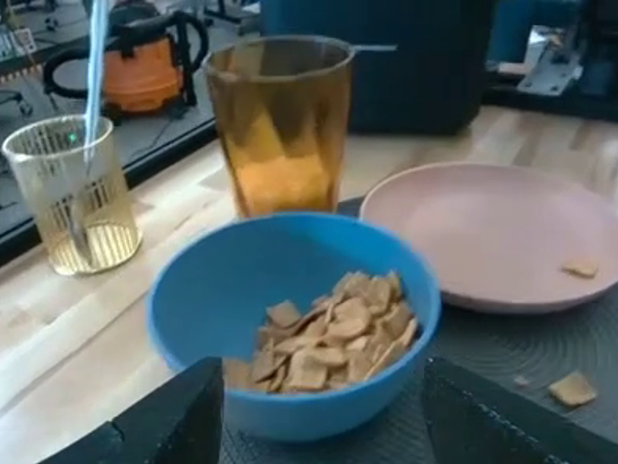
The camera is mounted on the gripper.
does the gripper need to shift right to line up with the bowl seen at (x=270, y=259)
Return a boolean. false
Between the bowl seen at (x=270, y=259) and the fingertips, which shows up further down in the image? The fingertips are further down in the image.
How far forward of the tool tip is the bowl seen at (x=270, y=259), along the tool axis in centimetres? Ignoring sideways offset, the bowl seen at (x=270, y=259) is ahead of the fingertips along the approach axis by 22.2cm.
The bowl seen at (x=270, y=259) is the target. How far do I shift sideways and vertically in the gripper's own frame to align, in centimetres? The sideways and vertical offset from the gripper's axis to the bowl seen at (x=270, y=259) is 1.6cm left and 4.0cm down.
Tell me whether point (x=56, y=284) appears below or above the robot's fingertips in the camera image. Point (x=56, y=284) appears above the robot's fingertips in the camera image.
